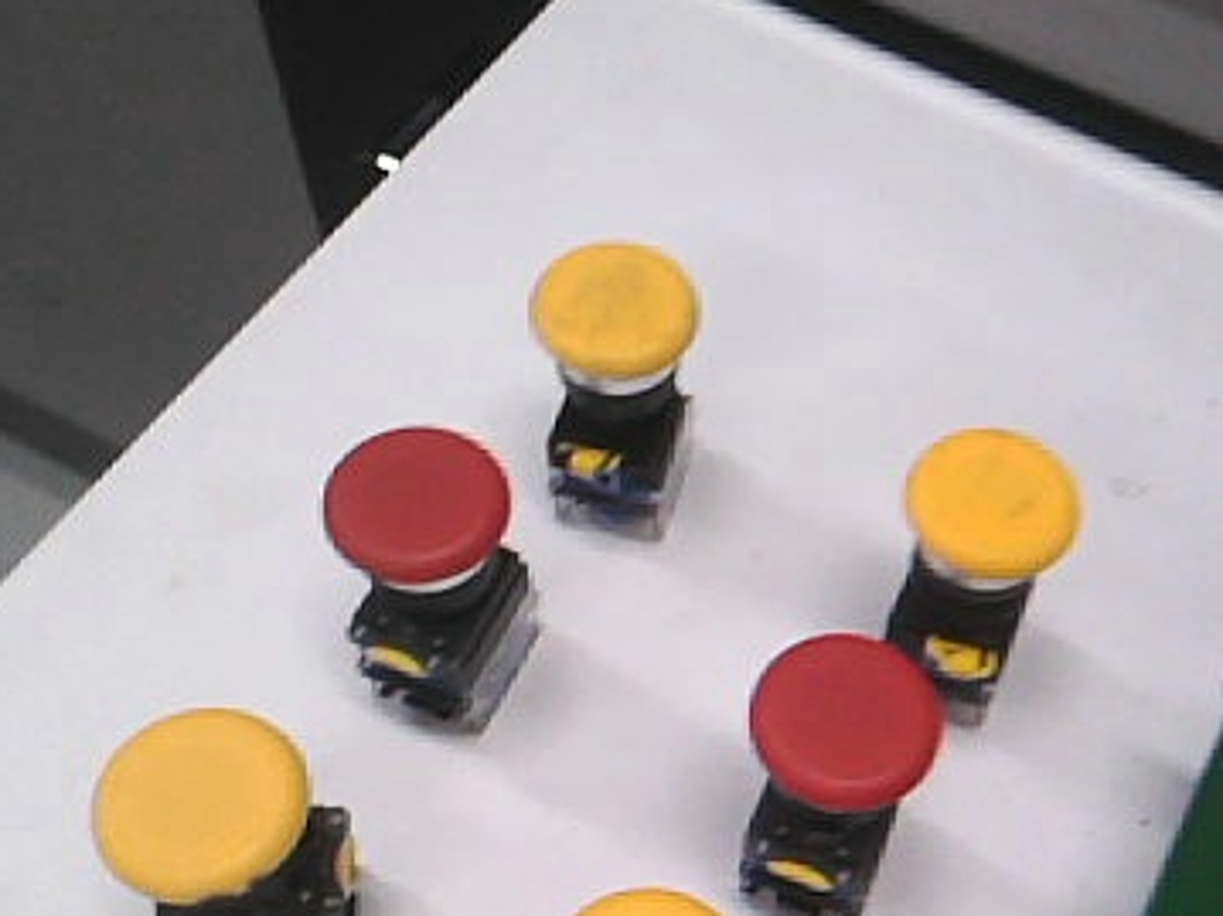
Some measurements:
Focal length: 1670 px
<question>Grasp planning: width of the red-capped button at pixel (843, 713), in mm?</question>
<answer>37 mm</answer>
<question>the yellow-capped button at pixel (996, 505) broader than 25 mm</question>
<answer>yes</answer>
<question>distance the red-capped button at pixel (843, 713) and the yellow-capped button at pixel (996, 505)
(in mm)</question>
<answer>61 mm</answer>
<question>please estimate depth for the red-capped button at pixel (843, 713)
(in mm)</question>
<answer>325 mm</answer>
